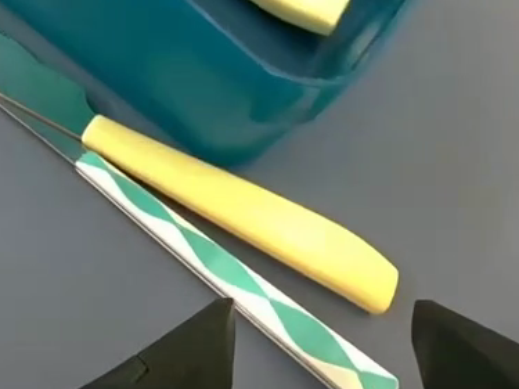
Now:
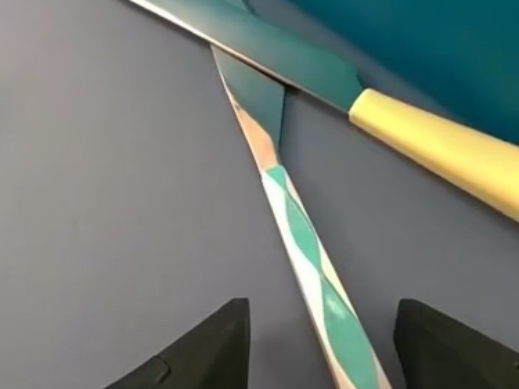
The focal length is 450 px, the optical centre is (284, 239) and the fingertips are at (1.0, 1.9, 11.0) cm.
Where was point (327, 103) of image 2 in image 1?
[59, 127]
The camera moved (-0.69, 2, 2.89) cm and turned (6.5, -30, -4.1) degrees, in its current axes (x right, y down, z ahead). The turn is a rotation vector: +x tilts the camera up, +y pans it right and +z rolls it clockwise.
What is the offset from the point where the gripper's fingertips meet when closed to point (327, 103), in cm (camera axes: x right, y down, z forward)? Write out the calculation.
In image 1: (59, 127)
Lens distortion: small
Corrected for the turn = (59, 127) rotated by (-6.5, 30, 4.1) degrees = (318, 183)
Shift in y = 183 - 103 = 80 px
Pixels from centre = 183 - 239 = -56 px
Depth = (focal length * move down - pixels from centre * move ahead) / shift = (450 * 2 - (-56) * 2.89) / 80 = (900 - (-161.84)) / 80 = 1061.84 / 80 = 13.3 cm
Right of the camera = (x - centre x) * depth / focal length = (327 - 284) * 13.3 / 450 = 1.3 cm
Down from the camera = (y - centre y) * depth / focal length = (103 - 239) * 13.3 / 450 = -4.0 cm
From the fingertips = (right, down, depth) - fingertips = (1.3, -4.0, 13.3) - (1.0, 1.9, 11.0) = (0.3, -5.9, 2.3) cm
Would the fingertips close on that exact spot? no
